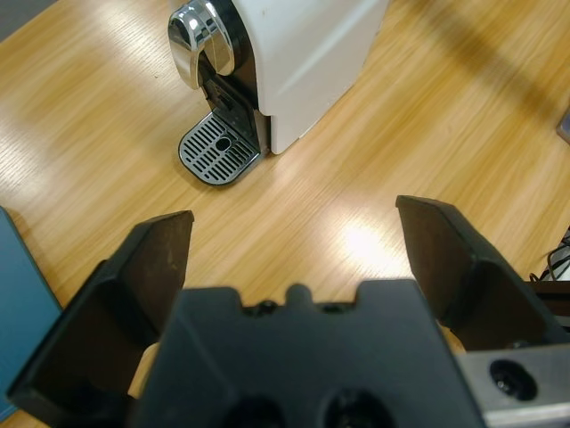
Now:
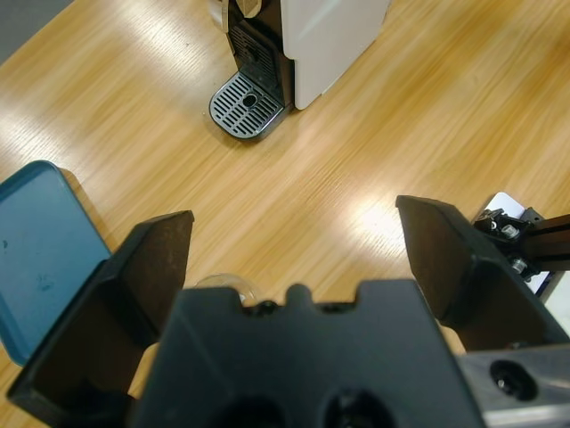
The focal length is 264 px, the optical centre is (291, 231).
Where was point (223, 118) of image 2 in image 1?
[193, 161]
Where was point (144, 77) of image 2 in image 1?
[107, 109]
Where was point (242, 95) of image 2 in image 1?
[215, 138]
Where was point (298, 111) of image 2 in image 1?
[275, 155]
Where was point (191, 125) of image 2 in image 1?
[158, 164]
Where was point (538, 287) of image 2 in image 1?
hidden
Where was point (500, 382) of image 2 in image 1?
on the gripper
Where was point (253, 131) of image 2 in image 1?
[226, 177]
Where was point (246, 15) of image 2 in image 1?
[218, 71]
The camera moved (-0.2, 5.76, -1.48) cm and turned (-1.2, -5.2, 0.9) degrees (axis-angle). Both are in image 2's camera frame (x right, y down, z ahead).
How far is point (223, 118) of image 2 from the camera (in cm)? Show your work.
In image 1: (193, 161)
Lens distortion: small
Without the rotation = (193, 161) rotated by (1.2, 5.2, -0.9) degrees = (218, 158)
Disparity in y = 158 - 118 = 40 px
Pixels from centre = 158 - 231 = -73 px
Depth = (focal length * move down - pixels from centre * move ahead) / disparity = (264 * 5.76 - (-73) * (-1.48)) / 40 = (1520.64 - 108.04) / 40 = 1412.6 / 40 = 35.3 cm
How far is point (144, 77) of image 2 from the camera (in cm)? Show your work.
In image 1: (107, 109)
Lens distortion: small
Without the rotation = (107, 109) rotated by (1.2, 5.2, -0.9) degrees = (137, 112)
Disparity in y = 112 - 77 = 35 px
Pixels from centre = 112 - 231 = -119 px
Depth = (focal length * move down - pixels from centre * move ahead) / disparity = (264 * 5.76 - (-119) * (-1.48)) / 35 = (1520.64 - 176.12) / 35 = 1344.52 / 35 = 38.4 cm
